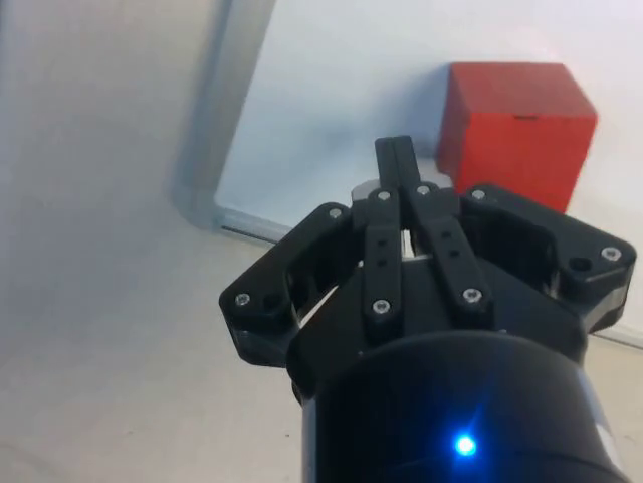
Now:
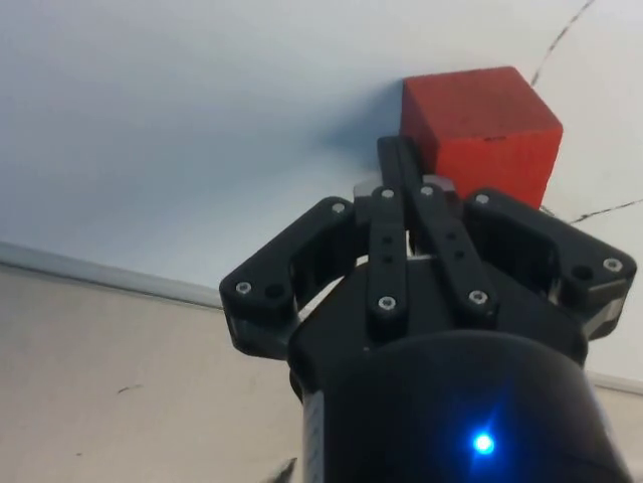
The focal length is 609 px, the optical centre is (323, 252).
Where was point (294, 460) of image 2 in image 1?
hidden
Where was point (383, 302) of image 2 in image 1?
moved
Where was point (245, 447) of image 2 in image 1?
hidden
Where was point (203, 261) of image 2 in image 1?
hidden
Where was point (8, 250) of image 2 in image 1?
[260, 223]
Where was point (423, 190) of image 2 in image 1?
moved
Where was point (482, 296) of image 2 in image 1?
moved
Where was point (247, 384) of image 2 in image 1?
hidden
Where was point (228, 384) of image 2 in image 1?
hidden
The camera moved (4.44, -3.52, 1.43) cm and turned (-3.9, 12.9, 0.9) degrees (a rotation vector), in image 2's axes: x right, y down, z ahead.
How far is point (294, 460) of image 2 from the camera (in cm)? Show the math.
Match in image 1: hidden, so can't triangulate
Depth by eye ≈ 48.3 cm
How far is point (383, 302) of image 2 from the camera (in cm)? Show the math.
Match in image 1: it moved, so can't triangulate
Depth by eye ≈ 14.1 cm
